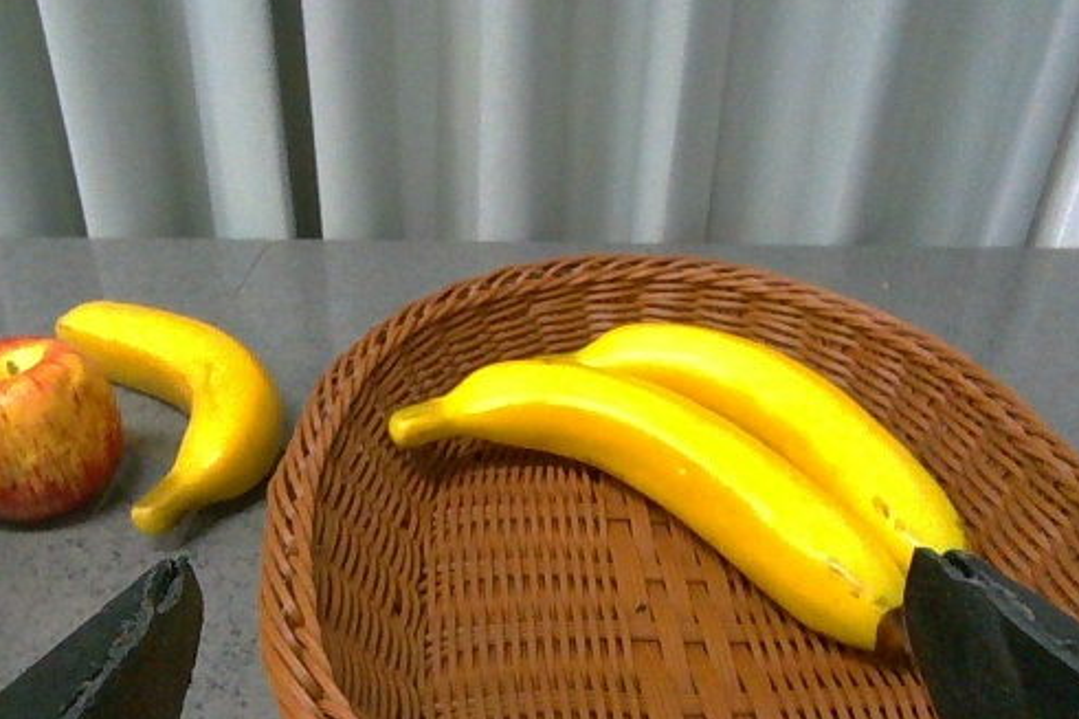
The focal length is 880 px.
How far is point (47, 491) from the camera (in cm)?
34.2
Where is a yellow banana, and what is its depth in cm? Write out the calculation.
Pixel: (770, 392)
Edge pixels: (631, 324), (966, 539)
Apparent size = sqrt((966 - 631)^2 + (539 - 324)^2) = 398 px
Physical size ≈ 16.5 cm
Distance from the camera = focal length * physical size / apparent size = 880 * 16.5 / 398 = 36.5 cm
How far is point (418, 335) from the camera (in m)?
0.37
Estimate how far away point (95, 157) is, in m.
0.62
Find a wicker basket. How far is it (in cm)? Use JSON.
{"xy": [539, 698], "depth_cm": 27.1}
